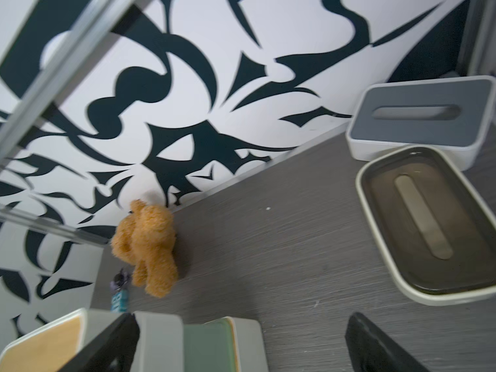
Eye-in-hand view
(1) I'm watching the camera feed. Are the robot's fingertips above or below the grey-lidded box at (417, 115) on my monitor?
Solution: below
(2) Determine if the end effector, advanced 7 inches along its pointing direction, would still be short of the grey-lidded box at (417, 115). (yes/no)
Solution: yes
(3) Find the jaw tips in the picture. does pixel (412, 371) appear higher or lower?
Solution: lower
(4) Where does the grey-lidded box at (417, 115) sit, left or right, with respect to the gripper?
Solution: right
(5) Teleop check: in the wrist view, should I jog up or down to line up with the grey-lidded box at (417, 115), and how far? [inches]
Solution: up: 1.6
